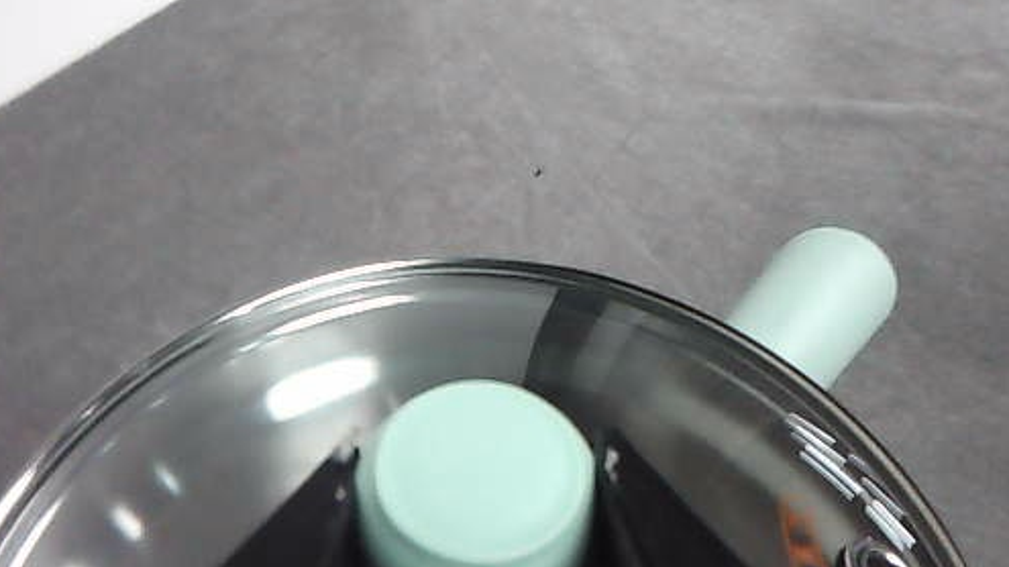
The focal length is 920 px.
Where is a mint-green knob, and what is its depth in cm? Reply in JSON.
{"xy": [473, 484], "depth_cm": 10.9}
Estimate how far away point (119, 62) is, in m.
0.549
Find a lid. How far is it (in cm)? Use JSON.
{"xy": [192, 447], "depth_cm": 16.4}
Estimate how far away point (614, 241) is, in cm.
42.9
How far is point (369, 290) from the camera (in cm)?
18.7
